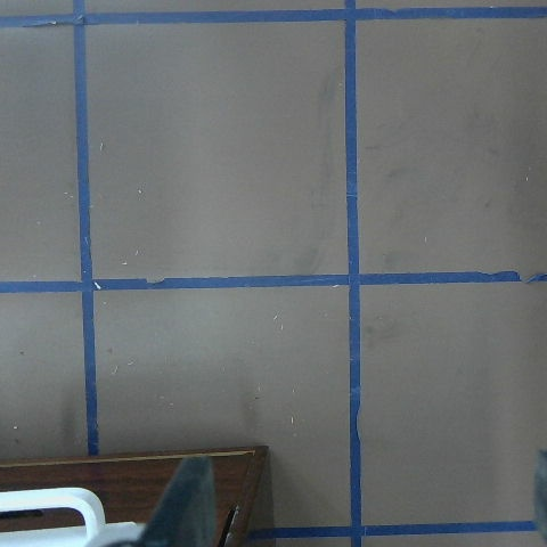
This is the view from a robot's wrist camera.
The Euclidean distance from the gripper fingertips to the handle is 26.4 cm.
